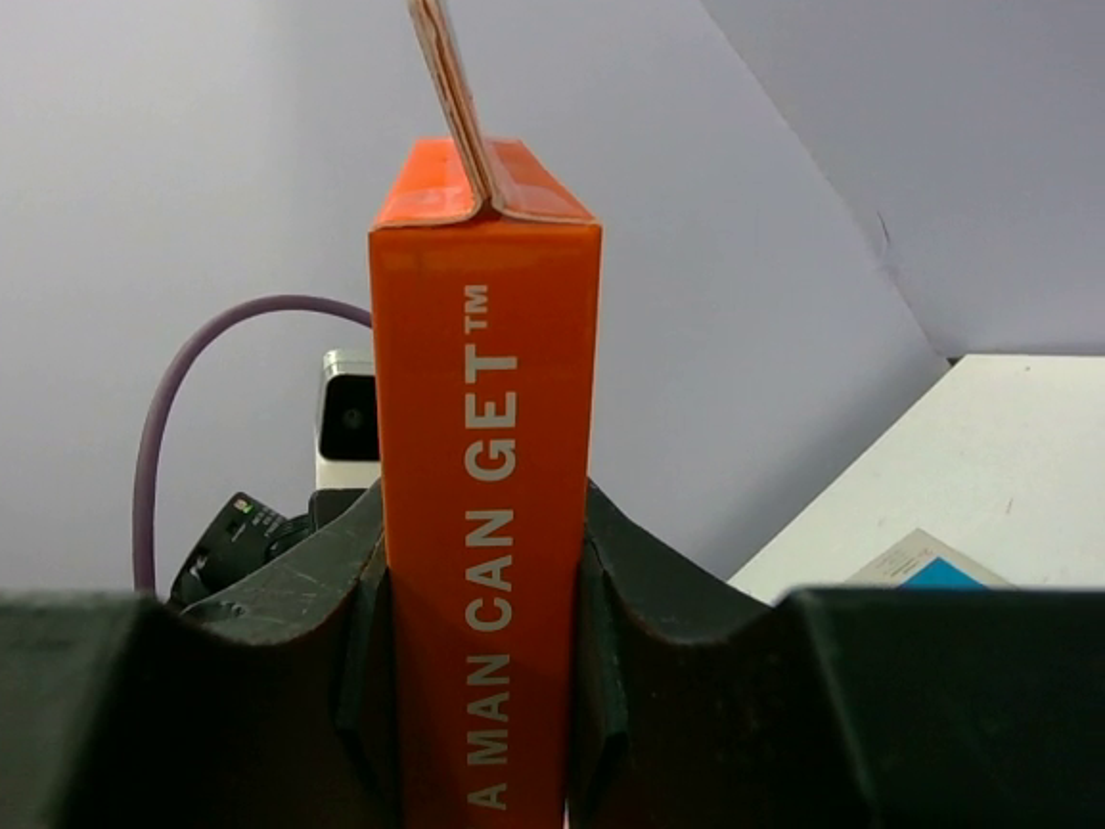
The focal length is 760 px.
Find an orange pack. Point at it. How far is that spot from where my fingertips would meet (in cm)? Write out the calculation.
Where the fingertips would meet: at (473, 462), depth ≈ 14.9 cm
Orange pack: at (481, 246), depth ≈ 7.7 cm
Forward = object depth − fingertip depth = 7.7 − 14.9 = -7.2 cm
Right of the fingertips ≈ 0.2 cm
Down from the fingertips ≈ -3.1 cm
Straight-line distance = √(forward² + right² + down²) = √((-7.2)² + 0.2² + (-3.1)²) = 7.8 cm
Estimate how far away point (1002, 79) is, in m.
0.584
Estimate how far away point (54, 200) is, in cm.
65.4
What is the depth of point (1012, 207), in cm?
65.4
